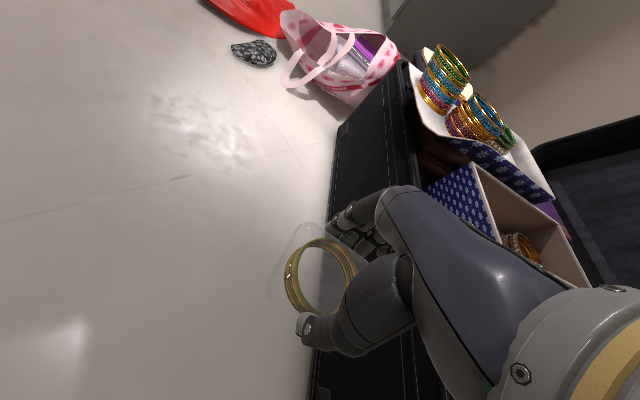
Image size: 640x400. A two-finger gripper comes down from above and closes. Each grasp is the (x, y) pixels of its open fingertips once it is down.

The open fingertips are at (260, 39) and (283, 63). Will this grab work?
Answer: No

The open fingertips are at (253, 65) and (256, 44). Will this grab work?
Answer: No

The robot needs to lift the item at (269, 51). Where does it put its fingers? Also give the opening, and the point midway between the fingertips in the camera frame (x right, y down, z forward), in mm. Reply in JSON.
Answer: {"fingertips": [[245, 40], [266, 68]], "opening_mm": 88, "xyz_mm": [-157, -356, 578]}

